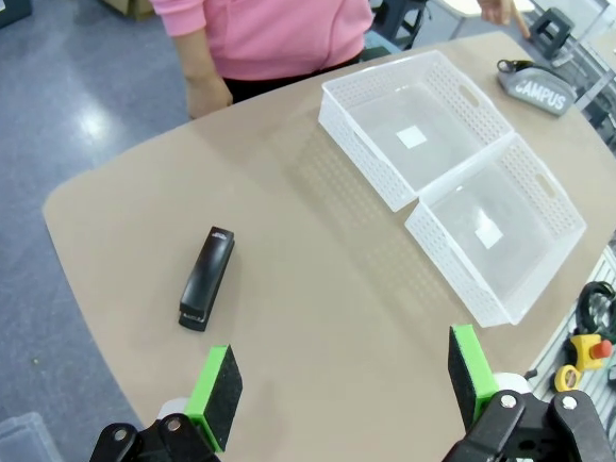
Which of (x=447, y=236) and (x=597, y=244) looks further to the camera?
(x=597, y=244)

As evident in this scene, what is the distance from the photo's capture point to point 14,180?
1.329m

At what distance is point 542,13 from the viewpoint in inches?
117.12

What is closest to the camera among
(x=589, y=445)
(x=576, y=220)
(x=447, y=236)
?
(x=589, y=445)

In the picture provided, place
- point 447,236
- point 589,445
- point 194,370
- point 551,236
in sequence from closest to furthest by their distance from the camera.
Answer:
point 589,445, point 194,370, point 447,236, point 551,236

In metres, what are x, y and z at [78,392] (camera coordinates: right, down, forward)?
(-0.784, 0.545, 1.070)

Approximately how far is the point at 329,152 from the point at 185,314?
32.3 cm

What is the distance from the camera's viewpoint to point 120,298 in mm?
420

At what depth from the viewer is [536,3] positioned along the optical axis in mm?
2986

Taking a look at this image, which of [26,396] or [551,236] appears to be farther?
[26,396]

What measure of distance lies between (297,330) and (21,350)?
4.025 feet

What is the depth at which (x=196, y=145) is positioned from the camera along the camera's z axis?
0.530 metres

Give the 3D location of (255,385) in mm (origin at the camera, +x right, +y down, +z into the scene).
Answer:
(-60, 177, 415)

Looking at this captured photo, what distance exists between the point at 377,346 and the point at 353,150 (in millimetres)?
282

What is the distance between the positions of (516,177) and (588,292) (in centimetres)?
39.5

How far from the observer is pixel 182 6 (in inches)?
19.58

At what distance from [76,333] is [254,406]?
1076mm

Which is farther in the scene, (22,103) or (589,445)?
(22,103)

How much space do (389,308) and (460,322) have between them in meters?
0.112

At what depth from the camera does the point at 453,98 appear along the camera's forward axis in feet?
2.192

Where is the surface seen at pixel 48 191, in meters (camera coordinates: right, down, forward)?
(-1.082, -0.169, 1.350)

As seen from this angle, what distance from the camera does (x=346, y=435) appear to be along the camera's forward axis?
410mm

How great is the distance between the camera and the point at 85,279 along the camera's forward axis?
0.417m
